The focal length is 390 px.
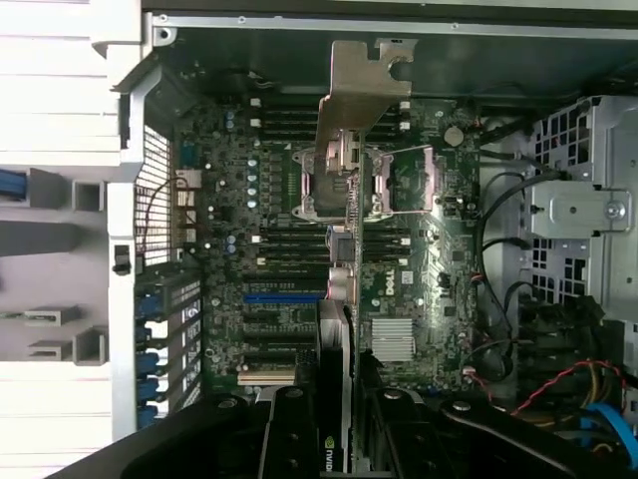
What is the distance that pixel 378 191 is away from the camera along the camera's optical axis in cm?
39.7

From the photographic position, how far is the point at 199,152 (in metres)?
0.396

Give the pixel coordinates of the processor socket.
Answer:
(364,186)

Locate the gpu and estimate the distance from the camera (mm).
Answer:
(344, 298), 151 mm

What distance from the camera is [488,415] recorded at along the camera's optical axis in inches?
3.73

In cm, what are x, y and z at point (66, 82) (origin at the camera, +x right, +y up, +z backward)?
(-26.8, 17.2, -41.2)

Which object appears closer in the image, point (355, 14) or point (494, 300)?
point (355, 14)

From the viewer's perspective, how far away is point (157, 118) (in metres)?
0.306

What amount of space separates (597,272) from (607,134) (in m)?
0.118

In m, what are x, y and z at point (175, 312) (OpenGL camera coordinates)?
(-0.116, -0.056, -0.318)

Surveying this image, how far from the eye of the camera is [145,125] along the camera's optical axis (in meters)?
0.276

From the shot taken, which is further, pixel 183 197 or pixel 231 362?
pixel 231 362

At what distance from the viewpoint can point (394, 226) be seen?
0.405m

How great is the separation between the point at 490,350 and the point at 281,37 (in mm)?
354

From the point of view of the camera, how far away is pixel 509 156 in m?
0.421

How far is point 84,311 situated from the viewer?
41.2cm

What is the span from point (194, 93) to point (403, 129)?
0.198 meters

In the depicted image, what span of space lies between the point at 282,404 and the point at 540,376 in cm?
32.8

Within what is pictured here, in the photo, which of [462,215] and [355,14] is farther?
[462,215]
